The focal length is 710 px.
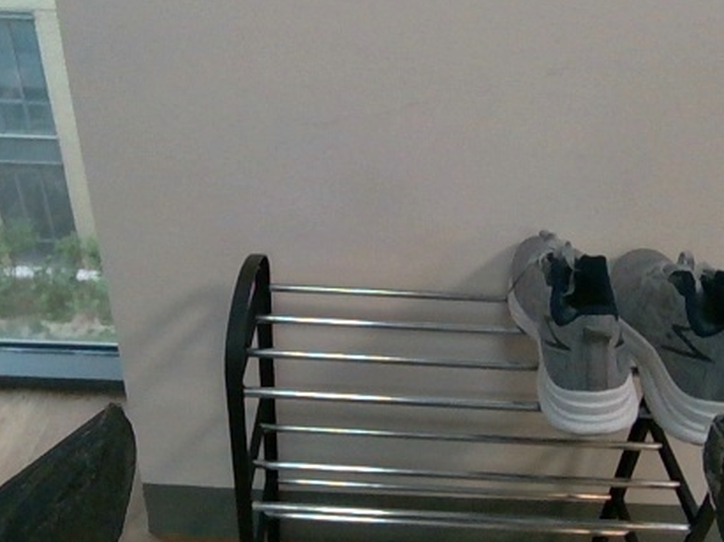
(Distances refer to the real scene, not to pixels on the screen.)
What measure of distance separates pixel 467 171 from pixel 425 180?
43mm

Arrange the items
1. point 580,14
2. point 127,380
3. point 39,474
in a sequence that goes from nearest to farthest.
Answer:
point 39,474, point 580,14, point 127,380

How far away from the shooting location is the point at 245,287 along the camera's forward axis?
68.8cm

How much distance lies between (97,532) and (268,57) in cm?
61.4

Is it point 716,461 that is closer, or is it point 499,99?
point 716,461

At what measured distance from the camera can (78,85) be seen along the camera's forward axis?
67.2 cm

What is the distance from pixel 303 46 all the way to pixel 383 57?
2.89 inches

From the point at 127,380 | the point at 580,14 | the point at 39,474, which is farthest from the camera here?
the point at 127,380

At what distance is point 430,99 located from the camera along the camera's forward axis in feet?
2.191

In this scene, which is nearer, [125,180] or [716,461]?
[716,461]

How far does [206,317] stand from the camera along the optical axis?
0.804m

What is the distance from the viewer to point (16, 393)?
1.272 metres

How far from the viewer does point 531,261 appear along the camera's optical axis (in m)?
0.697

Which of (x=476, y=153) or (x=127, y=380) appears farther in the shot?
(x=127, y=380)

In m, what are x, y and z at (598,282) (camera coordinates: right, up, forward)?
(0.203, -0.010, 0.608)

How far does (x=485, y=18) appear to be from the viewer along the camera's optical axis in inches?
24.83

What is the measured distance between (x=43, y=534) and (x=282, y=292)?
0.703 m

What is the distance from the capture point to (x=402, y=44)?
2.113ft

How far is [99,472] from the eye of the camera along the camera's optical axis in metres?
0.087

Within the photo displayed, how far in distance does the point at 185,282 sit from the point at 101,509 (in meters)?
0.711

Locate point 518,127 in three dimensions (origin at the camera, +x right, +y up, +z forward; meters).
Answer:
(0.150, 0.138, 0.678)

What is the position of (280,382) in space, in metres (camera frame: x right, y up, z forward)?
(-0.100, -0.138, 0.869)

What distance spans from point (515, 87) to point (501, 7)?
0.073 metres
